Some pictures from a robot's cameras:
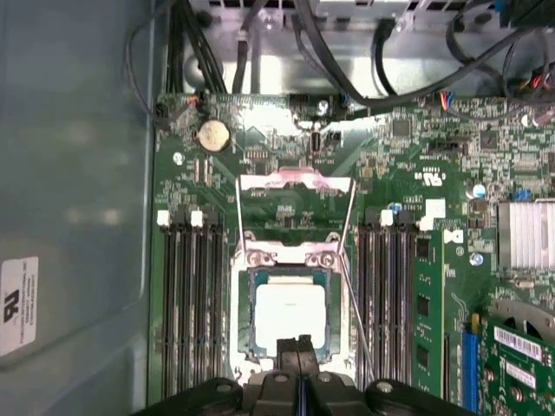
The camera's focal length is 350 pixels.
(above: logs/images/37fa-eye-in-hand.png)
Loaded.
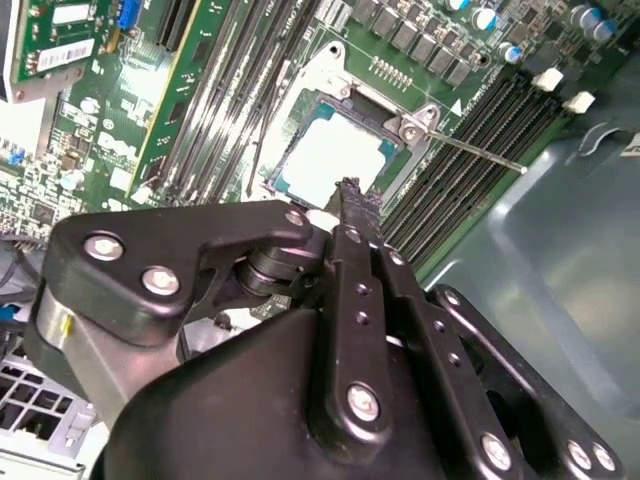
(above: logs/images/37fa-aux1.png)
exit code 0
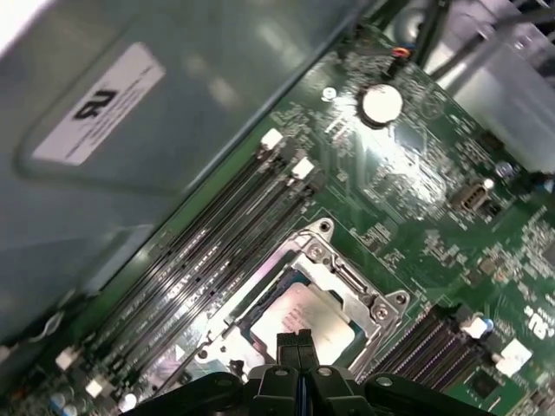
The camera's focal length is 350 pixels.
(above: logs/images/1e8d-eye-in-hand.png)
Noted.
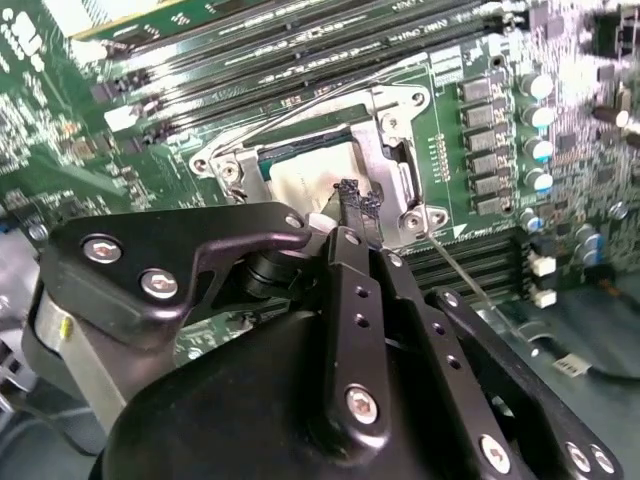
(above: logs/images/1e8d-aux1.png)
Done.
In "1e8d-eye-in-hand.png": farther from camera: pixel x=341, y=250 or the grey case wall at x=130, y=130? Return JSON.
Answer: {"result": "pixel x=341, y=250"}
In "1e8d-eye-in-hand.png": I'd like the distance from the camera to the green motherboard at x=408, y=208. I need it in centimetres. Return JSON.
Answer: {"result_cm": 18.2}
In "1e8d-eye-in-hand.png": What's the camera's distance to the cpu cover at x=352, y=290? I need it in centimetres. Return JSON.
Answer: {"result_cm": 17.7}
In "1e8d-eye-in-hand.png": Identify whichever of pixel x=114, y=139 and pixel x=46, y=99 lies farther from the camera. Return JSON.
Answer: {"result": "pixel x=114, y=139"}
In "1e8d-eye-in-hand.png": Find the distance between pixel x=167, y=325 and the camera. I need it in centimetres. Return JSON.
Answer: {"result_cm": 18.2}
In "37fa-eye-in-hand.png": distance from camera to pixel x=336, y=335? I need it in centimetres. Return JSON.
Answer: {"result_cm": 21.8}
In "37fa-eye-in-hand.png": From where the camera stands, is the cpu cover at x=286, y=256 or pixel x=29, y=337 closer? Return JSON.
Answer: {"result": "pixel x=29, y=337"}
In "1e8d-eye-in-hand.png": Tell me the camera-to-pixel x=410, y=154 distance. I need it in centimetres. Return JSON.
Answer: {"result_cm": 18.1}
